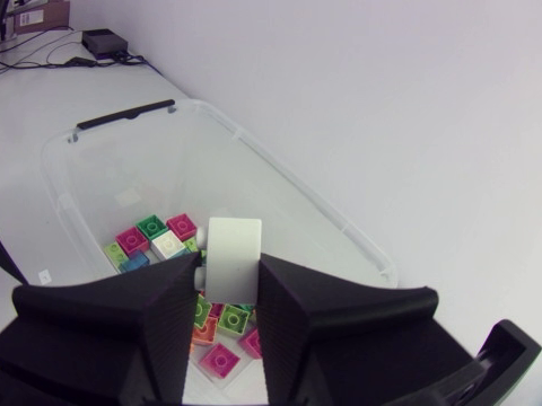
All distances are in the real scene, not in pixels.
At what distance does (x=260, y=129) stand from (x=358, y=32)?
0.954 ft

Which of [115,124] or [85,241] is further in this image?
[115,124]

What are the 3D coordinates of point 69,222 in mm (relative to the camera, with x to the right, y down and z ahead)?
(-123, 14, 123)

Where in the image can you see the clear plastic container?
(93, 169)

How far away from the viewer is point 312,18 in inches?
14.53

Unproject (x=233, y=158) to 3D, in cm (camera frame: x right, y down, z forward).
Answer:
(-3.9, -4.6, 26.2)

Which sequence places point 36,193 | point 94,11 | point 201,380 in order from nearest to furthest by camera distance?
point 201,380 → point 36,193 → point 94,11

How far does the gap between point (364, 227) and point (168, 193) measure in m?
0.358

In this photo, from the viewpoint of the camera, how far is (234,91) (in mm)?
540

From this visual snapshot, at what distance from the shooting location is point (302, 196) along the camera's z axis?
23.8 cm

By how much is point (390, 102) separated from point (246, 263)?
0.390m

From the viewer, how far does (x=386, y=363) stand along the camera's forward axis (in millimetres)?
36

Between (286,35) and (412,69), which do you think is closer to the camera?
(412,69)

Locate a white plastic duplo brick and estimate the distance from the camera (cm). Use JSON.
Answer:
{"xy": [230, 250], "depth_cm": 8.8}

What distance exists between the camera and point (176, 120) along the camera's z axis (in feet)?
0.822

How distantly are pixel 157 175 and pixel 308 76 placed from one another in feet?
1.061

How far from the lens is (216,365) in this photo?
0.232m

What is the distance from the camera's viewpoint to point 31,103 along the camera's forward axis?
36.7cm

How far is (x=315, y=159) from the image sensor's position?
0.489 meters
